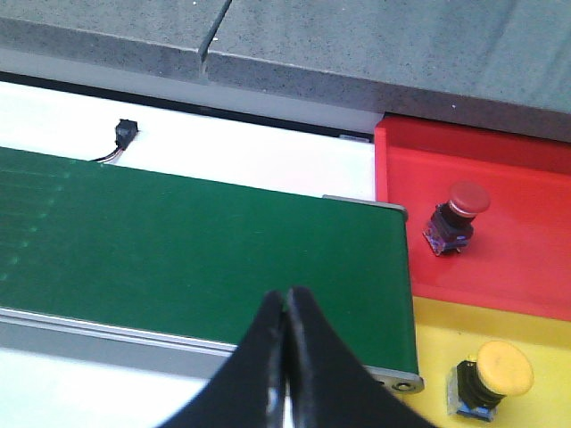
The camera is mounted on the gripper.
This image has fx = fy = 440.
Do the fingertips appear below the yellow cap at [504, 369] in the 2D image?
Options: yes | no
no
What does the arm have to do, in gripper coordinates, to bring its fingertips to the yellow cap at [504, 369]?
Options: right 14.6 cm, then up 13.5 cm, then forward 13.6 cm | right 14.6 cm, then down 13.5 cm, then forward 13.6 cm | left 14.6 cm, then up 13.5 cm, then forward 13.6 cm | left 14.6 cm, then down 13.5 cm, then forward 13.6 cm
right 14.6 cm, then down 13.5 cm, then forward 13.6 cm
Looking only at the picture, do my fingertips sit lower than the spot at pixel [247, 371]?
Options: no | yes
no
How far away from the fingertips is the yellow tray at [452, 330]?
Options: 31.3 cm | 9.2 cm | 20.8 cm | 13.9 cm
31.3 cm
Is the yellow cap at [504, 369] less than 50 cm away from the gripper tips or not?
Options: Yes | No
Yes
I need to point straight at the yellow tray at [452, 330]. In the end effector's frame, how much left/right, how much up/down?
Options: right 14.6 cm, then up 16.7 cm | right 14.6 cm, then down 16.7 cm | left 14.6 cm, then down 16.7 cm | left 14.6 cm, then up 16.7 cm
right 14.6 cm, then down 16.7 cm
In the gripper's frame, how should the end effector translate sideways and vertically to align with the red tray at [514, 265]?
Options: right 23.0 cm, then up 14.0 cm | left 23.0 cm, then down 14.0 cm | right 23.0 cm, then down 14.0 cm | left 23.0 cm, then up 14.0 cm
right 23.0 cm, then down 14.0 cm
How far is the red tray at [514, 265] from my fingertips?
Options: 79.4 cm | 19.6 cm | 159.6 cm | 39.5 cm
39.5 cm
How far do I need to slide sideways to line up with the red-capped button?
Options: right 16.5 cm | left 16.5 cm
right 16.5 cm
